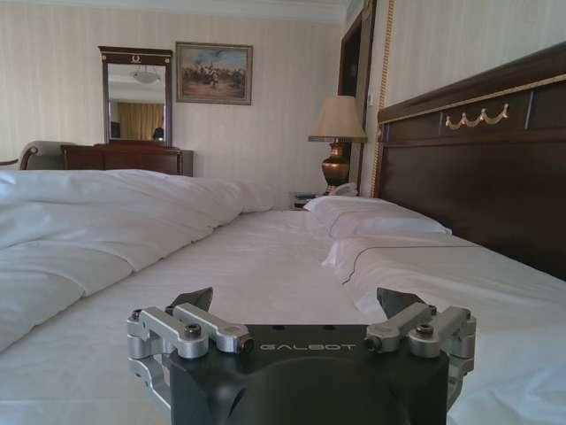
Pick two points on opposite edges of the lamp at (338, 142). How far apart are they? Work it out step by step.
Actual span ~ 57.4 cm
Edge pixels: (325, 99), (348, 173)
Span in pixels = sqrt((348 - 325)**2 + (173 - 99)**2) = 77 px
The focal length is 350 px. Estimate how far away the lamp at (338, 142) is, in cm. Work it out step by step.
Distance = focal length * actual span / span in pixels = 350 * 57.4 / 77 = 260.9 cm
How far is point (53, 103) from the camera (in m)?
3.668
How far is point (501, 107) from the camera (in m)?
1.014
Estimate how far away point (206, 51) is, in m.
3.617
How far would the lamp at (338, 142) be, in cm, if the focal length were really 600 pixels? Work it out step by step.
Distance = focal length * actual span / span in pixels = 600 * 57.4 / 77 = 447.3 cm
